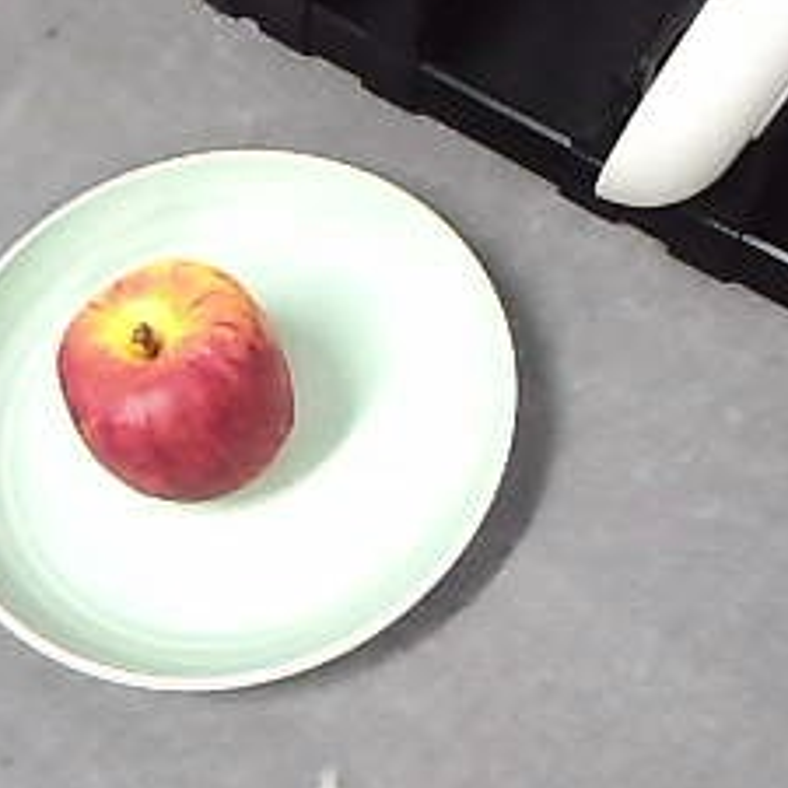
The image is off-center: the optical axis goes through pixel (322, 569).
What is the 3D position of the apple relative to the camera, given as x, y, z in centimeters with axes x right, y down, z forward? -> (-4.5, -6.1, 47.6)
